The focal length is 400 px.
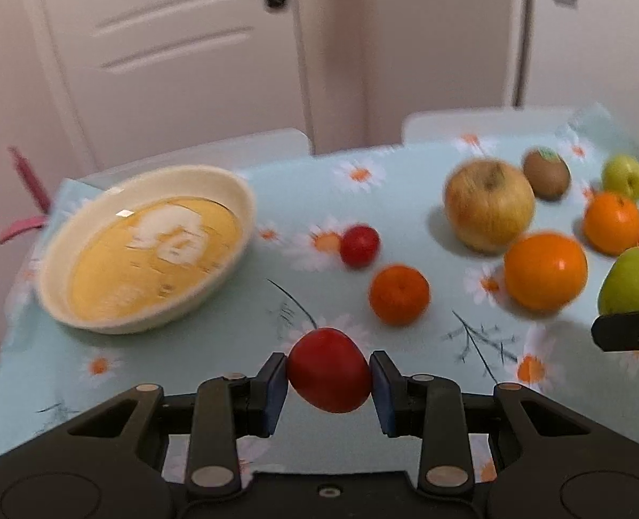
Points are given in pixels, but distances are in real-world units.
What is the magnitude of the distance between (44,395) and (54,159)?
1.103 metres

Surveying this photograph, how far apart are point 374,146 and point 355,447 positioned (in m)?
1.189

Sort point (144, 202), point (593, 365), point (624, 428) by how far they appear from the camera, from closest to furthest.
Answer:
point (624, 428)
point (593, 365)
point (144, 202)

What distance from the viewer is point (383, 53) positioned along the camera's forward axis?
3.089 ft

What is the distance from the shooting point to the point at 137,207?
37.2 cm

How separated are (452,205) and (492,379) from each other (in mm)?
128

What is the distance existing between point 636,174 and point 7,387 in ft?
1.898

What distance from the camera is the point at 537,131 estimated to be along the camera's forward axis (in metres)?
0.430

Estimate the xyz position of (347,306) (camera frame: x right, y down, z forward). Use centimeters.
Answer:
(1.9, 3.2, 27.0)

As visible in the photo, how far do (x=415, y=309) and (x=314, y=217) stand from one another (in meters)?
0.142

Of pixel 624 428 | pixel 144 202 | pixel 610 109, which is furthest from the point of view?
pixel 610 109

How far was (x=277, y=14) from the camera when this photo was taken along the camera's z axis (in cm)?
101.6

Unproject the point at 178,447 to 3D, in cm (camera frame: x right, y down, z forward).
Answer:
(-8.2, 10.7, 20.1)

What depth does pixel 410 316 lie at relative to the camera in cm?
24.0

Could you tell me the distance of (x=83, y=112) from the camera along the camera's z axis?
1.083m

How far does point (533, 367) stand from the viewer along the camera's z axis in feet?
0.708

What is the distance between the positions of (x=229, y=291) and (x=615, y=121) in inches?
18.73

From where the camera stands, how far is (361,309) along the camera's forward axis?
266 mm

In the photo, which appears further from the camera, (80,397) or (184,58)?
(184,58)

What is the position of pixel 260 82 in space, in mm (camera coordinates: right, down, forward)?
(-187, -557, 1159)

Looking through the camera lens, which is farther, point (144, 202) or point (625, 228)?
point (144, 202)

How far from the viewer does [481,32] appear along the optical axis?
1.571 ft
